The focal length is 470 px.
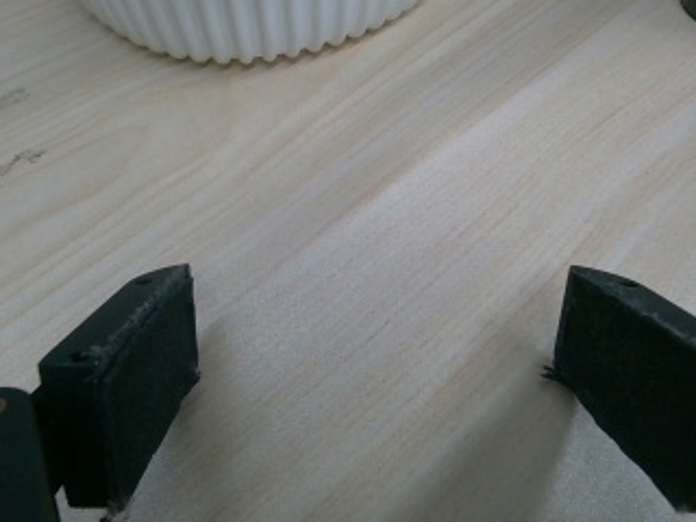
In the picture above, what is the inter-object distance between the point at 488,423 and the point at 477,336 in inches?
0.76

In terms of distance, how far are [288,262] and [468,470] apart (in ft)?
0.201

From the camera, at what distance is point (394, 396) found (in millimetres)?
103

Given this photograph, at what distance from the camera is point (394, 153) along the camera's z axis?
0.439 ft

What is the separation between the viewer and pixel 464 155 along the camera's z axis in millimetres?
134

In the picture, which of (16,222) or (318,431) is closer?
(318,431)

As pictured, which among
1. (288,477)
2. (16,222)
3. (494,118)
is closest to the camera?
(288,477)

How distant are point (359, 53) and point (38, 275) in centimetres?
11.4

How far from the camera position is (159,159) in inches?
5.13

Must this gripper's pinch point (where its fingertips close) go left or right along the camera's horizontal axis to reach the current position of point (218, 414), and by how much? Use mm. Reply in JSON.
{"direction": "left", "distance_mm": 34}

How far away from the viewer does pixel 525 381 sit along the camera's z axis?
105 millimetres

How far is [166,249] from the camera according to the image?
0.384ft

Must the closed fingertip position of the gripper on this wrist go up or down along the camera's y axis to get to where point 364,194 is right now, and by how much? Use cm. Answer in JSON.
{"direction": "up", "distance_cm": 2.5}

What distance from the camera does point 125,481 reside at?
6.4 cm

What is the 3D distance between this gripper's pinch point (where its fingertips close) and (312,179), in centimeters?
3.7

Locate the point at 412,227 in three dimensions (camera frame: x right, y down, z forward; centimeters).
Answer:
(1.6, -0.9, 12.2)

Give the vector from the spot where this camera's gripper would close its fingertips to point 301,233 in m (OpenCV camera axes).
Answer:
(-0.018, -0.014, 0.007)

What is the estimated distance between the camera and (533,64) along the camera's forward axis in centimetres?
15.3

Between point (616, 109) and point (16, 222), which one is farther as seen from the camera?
point (616, 109)

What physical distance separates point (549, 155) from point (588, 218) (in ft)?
0.072

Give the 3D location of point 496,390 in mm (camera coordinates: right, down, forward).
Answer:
(33, 28, 104)

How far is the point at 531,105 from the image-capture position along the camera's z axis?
144 millimetres

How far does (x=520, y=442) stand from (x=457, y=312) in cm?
3.1

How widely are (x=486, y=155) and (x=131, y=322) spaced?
0.105 m

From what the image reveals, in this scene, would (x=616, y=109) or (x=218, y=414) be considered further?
(x=616, y=109)

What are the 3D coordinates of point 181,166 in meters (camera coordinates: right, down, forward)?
(-0.046, -0.026, 0.129)

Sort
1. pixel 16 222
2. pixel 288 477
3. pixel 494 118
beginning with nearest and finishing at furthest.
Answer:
pixel 288 477 → pixel 16 222 → pixel 494 118
